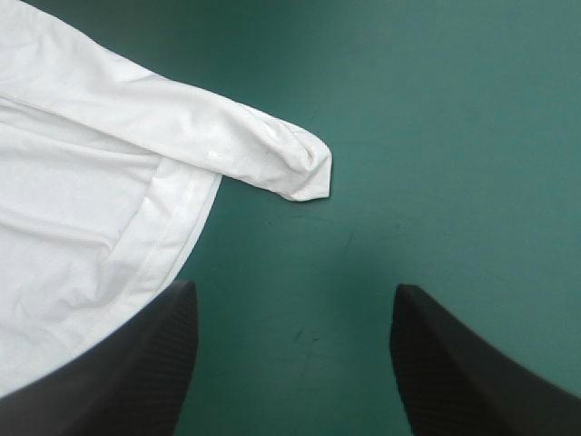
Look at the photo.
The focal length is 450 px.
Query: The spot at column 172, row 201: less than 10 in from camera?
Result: No.
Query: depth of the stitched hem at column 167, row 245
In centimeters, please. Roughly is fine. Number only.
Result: 37
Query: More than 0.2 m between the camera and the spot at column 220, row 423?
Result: Yes.
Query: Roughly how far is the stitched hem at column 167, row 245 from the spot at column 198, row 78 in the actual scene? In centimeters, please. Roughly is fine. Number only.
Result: 14
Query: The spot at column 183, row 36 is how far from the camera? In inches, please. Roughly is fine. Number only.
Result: 16
